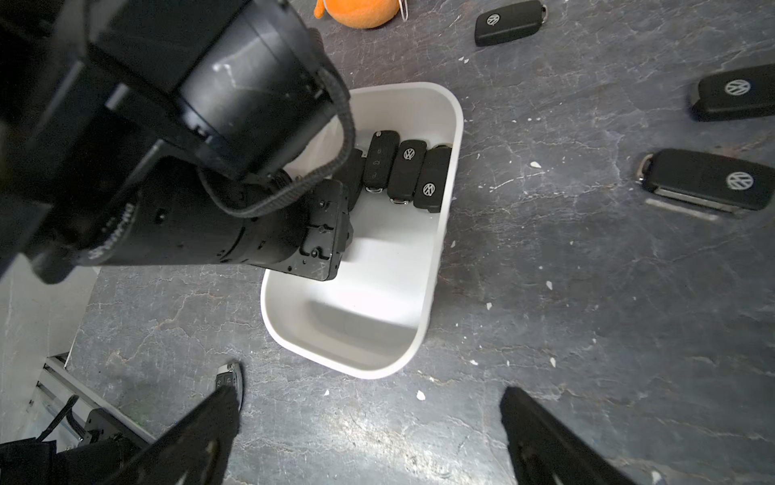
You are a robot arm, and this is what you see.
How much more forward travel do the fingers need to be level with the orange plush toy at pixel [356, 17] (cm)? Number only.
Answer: 35.6
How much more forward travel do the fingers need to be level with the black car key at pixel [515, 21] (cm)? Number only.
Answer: 28.9
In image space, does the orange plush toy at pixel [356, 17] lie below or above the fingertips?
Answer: above
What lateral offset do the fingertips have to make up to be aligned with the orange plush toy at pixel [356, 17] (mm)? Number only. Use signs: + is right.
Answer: -24
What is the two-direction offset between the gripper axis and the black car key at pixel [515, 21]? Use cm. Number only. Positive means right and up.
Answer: 14.6, 15.4
